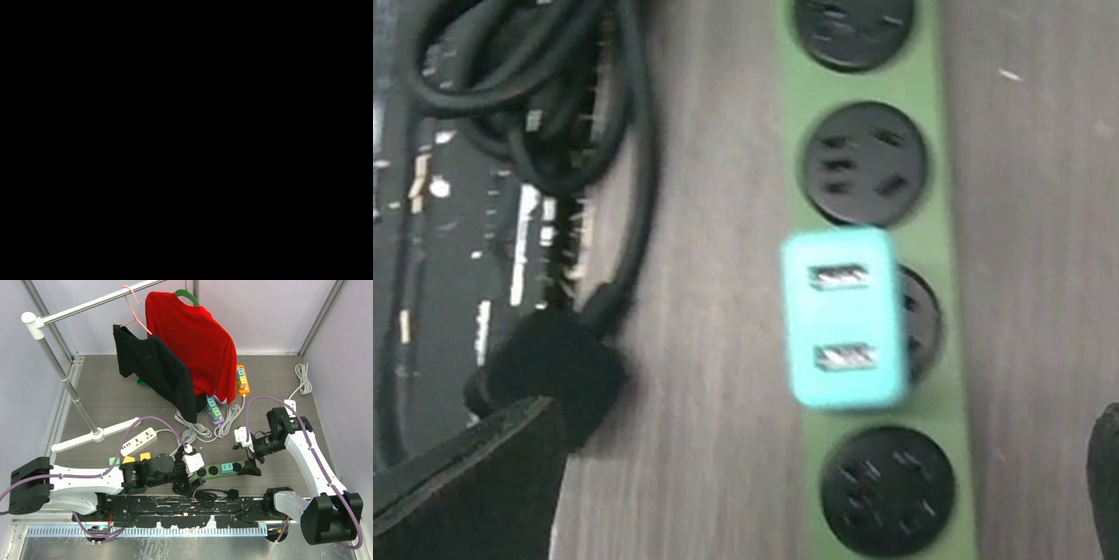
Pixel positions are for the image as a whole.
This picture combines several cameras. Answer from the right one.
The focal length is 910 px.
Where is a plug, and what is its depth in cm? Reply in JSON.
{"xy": [844, 317], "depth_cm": 20.0}
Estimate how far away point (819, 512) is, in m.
0.24
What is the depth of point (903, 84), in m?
0.25
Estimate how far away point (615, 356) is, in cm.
27.9
